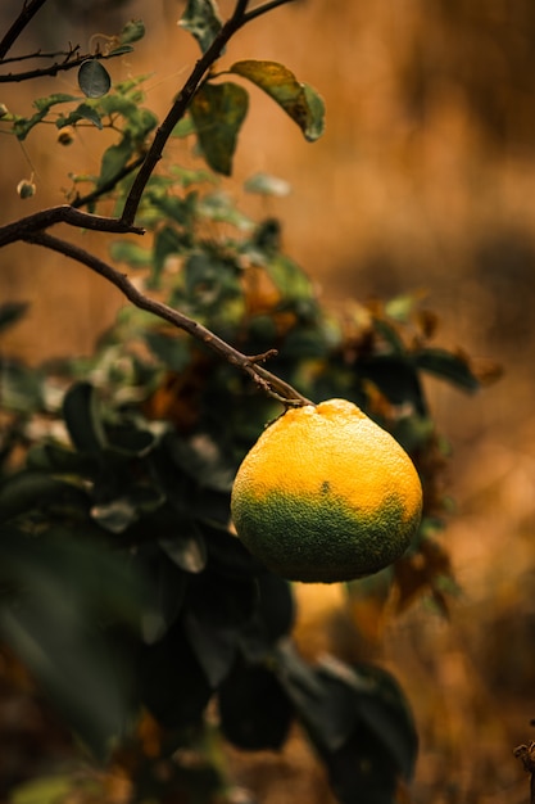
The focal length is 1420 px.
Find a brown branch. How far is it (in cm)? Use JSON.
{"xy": [178, 321], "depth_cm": 71.0}
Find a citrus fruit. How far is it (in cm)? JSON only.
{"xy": [326, 495], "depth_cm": 69.6}
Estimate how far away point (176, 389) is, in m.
1.031
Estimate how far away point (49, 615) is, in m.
0.558
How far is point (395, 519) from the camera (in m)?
0.708
